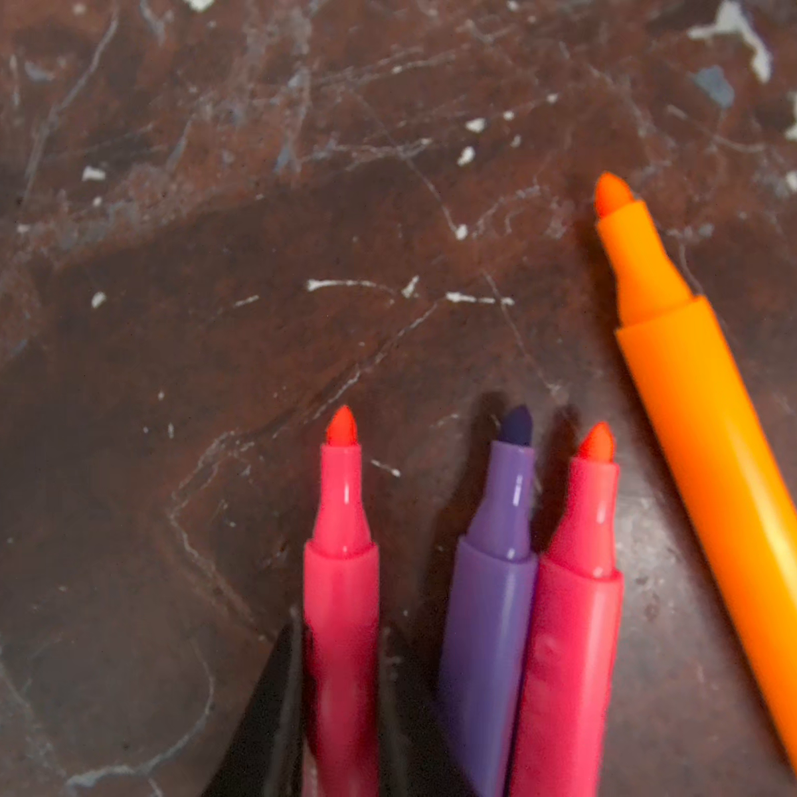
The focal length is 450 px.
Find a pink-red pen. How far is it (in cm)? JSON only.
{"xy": [341, 553], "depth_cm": 8.4}
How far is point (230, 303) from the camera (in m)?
0.10
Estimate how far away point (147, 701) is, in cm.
10.2
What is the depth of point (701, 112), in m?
0.09
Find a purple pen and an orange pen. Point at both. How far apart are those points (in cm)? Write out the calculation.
Purple pen: pixel (491, 608), depth ≈ 8.3 cm
Orange pen: pixel (740, 498), depth ≈ 7.9 cm
Difference in the image plane ≈ 4.7 cm
Depth difference = 8.3 − 7.9 = 0.4 cm
Total distance = √(difference in the image plane² + depth difference²) = √(4.7² + 0.4²) = 4.7 cm
